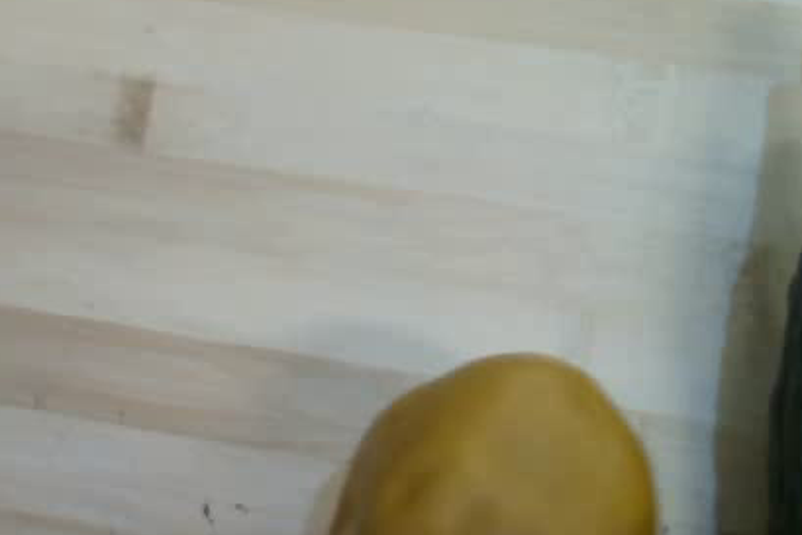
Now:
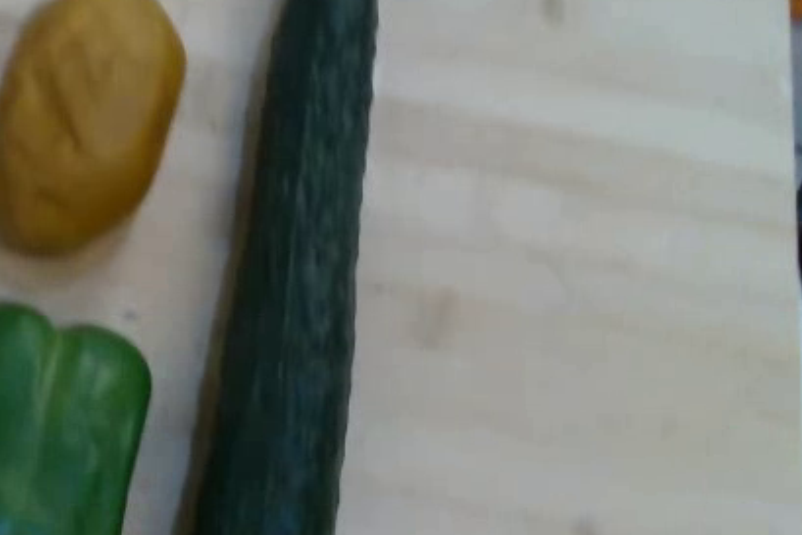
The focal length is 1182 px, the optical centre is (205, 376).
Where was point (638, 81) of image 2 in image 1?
out of view
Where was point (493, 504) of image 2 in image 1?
out of view
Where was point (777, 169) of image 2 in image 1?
out of view
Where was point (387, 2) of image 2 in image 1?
out of view
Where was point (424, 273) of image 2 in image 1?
out of view
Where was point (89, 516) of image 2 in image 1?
out of view
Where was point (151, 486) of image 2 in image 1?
out of view
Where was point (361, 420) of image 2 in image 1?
out of view
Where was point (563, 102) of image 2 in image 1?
out of view
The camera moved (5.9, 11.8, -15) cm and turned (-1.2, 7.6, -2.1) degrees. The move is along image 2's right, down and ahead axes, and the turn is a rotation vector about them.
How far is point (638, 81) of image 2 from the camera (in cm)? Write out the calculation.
In image 1: out of view, so can't triangulate
Estimated depth ≈ 43.1 cm
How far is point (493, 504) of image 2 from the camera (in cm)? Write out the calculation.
In image 1: out of view, so can't triangulate
Estimated depth ≈ 37.1 cm
